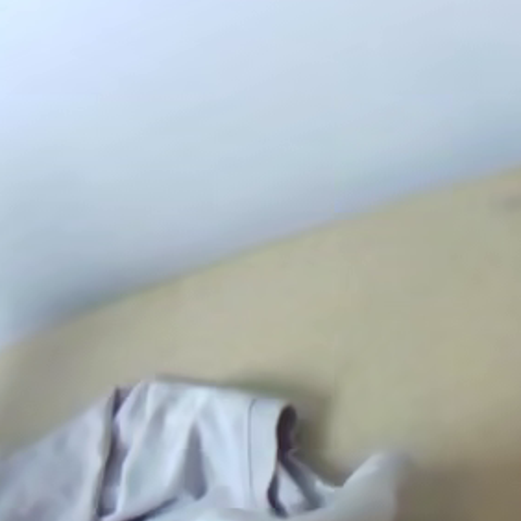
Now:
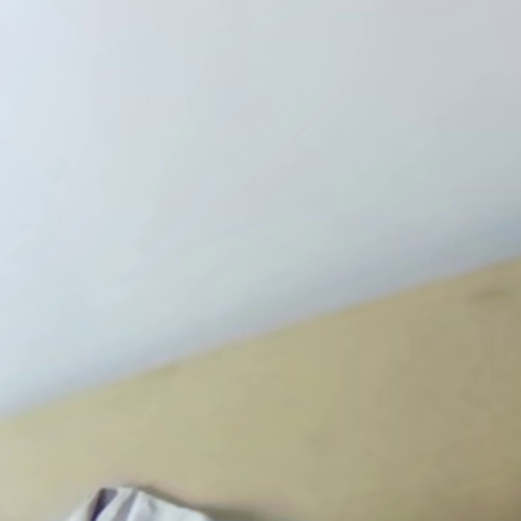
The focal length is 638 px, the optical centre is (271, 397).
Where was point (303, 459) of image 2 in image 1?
[324, 378]
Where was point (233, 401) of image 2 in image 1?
[240, 315]
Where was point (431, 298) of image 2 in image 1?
[441, 198]
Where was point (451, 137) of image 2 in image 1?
[458, 32]
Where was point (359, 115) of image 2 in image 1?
[359, 10]
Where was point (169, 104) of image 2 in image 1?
[149, 8]
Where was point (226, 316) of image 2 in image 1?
[222, 223]
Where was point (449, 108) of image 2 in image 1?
[456, 1]
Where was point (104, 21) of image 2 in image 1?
out of view
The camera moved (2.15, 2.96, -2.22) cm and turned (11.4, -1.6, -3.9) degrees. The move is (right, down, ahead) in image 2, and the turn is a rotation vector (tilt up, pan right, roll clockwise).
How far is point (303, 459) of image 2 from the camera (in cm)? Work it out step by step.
Same point in image 1: (324, 378)
Lens distortion: small
Without the rotation = (324, 378) rotated by (-11.4, 1.6, 3.9) degrees = (340, 510)
Parallax in y = 510 − 459 = 51 px
Pixels from centre = 510 − 397 = 113 px
Depth = (focal length × move down − pixels from centre × move ahead) / parallax = (638 × 2.96 − 113 × (-2.22)) / 51 = (1888.48 − (-250.86)) / 51 = 2139.34 / 51 = 41.9 cm
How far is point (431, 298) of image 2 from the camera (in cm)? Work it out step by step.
Same point in image 1: (441, 198)
Lens distortion: too large to triangulate
Estimated depth ≈ 49.1 cm
